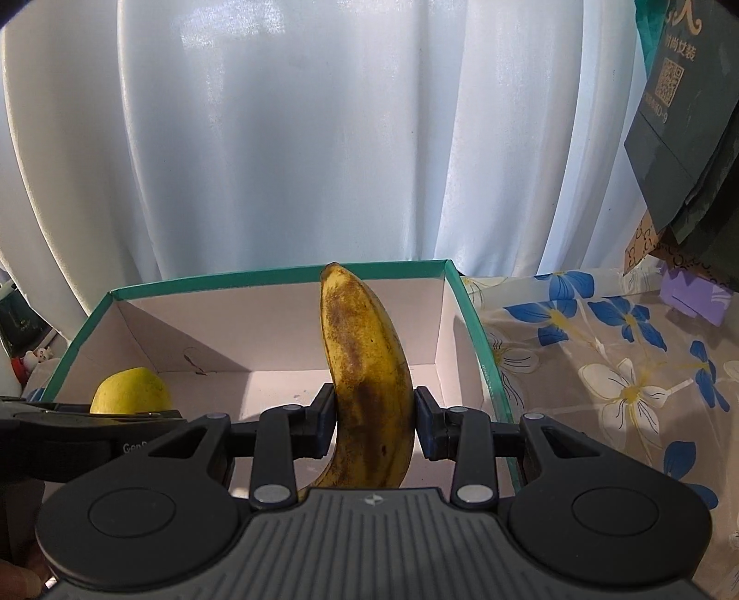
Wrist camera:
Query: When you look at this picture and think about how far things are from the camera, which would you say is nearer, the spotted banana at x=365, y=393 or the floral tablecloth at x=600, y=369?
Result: spotted banana
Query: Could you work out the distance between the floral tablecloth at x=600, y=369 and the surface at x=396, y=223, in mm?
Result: 277
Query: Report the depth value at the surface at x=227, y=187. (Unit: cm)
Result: 32.3
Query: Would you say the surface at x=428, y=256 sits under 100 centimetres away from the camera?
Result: yep
